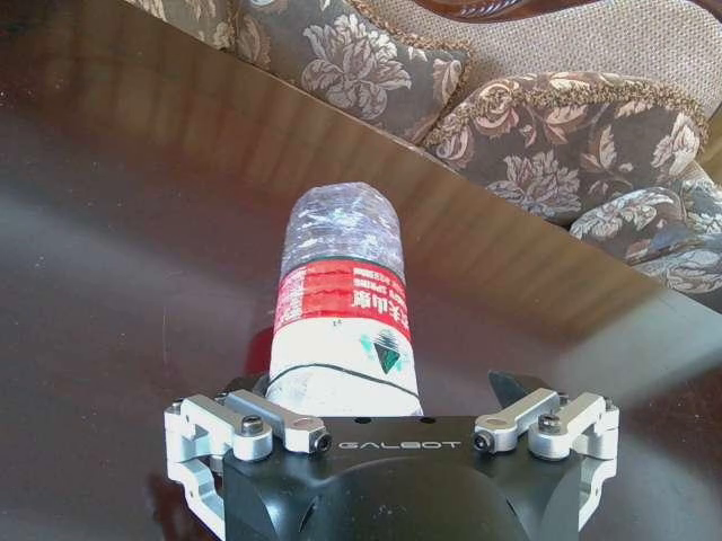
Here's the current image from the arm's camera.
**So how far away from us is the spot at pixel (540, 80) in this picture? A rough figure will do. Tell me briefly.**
About 126 cm.

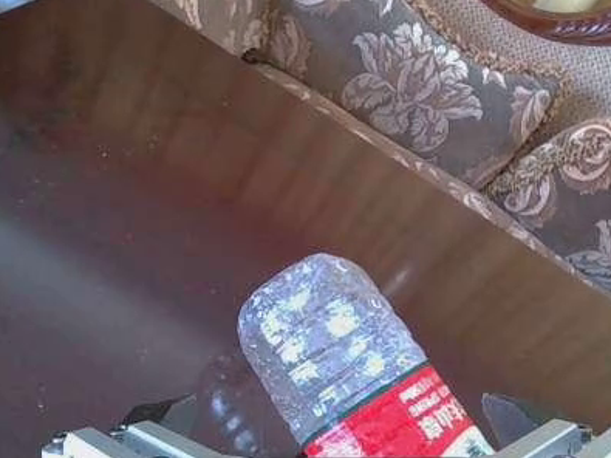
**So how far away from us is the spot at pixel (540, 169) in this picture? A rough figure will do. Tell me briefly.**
About 135 cm.

